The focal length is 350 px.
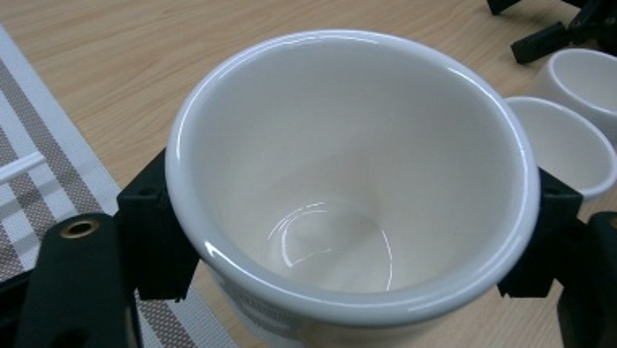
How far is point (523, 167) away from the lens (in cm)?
7.6

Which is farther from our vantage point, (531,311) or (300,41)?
(531,311)

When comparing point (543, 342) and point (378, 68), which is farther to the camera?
point (543, 342)

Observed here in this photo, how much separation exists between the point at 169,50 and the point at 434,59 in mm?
269

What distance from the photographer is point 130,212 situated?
2.85 inches

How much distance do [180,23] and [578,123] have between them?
0.319m

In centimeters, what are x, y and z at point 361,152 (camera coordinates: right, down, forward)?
(1.7, -0.7, 11.4)

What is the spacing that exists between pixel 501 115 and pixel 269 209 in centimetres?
7.3

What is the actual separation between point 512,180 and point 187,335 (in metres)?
0.159

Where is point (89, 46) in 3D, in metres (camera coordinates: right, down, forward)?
(-0.187, -0.110, 0.297)

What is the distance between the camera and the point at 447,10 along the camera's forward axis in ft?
1.223

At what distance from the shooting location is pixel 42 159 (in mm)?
182

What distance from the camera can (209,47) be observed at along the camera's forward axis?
30.6cm

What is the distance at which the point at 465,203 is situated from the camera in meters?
0.089

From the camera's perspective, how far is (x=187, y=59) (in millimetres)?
294

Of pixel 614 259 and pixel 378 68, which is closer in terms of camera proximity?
pixel 614 259

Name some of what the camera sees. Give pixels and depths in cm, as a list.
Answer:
- white cup (350, 175): 12.0 cm

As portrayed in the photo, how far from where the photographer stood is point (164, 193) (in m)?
0.074
